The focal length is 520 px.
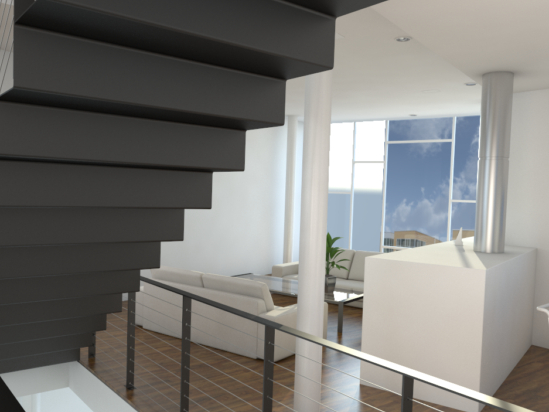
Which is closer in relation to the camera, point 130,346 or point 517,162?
point 130,346

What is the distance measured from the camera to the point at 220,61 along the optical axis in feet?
5.50

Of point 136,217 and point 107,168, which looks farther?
point 136,217

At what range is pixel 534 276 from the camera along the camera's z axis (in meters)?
4.44

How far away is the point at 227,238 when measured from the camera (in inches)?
279

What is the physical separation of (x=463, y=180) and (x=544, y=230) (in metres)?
3.01

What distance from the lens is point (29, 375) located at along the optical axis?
146 inches

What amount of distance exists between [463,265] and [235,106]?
77.4 inches

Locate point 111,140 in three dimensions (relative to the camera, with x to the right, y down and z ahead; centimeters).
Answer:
(-56, -22, 177)

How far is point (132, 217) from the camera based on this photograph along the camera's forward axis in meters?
2.35

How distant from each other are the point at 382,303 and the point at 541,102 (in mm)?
2476

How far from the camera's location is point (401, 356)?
325cm

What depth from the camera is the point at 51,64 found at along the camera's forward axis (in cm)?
141

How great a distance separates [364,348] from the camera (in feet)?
11.1

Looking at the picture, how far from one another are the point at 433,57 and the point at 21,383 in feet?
13.3

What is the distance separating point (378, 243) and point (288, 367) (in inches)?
186

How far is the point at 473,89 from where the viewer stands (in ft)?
18.2

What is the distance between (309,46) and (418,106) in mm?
5393

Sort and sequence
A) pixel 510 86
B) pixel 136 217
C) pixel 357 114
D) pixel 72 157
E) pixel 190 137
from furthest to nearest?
pixel 357 114
pixel 510 86
pixel 136 217
pixel 190 137
pixel 72 157

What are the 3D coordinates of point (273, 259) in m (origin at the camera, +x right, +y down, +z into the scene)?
(-0.01, 0.82, 8.00)

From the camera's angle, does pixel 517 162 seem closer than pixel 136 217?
No

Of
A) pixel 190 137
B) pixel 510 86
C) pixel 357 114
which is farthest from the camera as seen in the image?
pixel 357 114

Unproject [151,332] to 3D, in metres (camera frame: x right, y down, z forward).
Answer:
(-1.06, 1.10, 4.46)
